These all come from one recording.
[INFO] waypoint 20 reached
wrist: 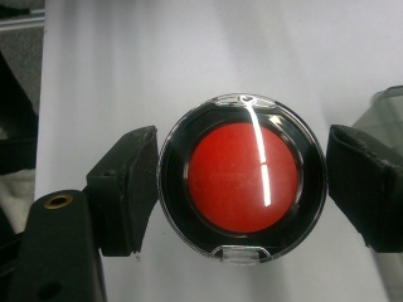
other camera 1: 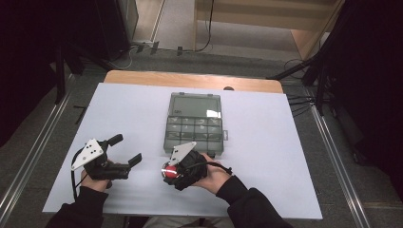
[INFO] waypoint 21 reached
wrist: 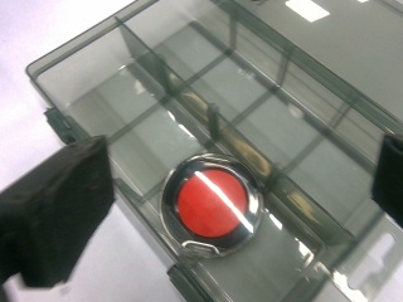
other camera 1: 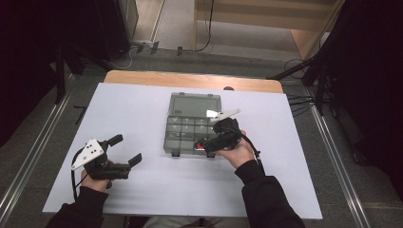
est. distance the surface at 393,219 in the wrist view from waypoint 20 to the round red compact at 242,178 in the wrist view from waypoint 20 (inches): 1.7
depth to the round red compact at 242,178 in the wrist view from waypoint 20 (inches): 3.3
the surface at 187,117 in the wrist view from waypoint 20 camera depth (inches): 3.6
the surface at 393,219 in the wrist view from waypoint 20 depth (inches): 2.6
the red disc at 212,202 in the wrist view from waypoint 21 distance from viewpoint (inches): 6.3
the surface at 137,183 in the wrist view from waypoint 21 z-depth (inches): 7.0
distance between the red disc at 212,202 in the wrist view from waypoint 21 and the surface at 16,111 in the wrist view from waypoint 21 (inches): 6.3
